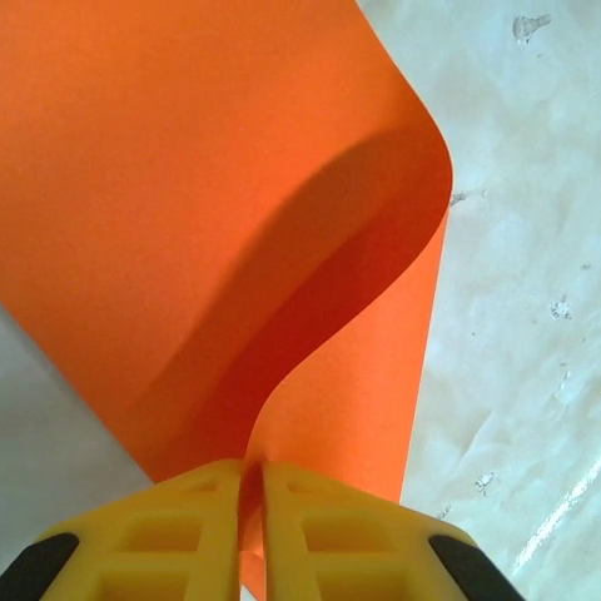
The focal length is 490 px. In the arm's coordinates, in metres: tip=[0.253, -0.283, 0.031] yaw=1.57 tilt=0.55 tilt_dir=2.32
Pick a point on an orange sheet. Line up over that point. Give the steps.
Orange sheet: pixel (193, 188)
Spot straight below the gripper: (225, 454)
Offset right in the image ~ -0.007 m
Offset up in the image ~ 0.057 m
Image right, in the arm's axes = (cos(yaw), sin(yaw)) = (cos(1.57), sin(1.57)) = (0.001, 1.000)
Image up, in the arm's axes = (-sin(yaw), cos(yaw)) = (-1.000, 0.001)
Move = offset right * image right + offset up * image up = -0.007 * (0.001, 1.000) + 0.057 * (-1.000, 0.001) = (-0.057, -0.007) m
Goal = tip + move = (0.253, -0.283) + (-0.057, -0.007) = (0.196, -0.290) m
Distance to move = sqrt((-0.057)**2 + (-0.007)**2) = 0.057 m
Already lined up (within 0.02 m)? 0.057 >= 0.02, so no
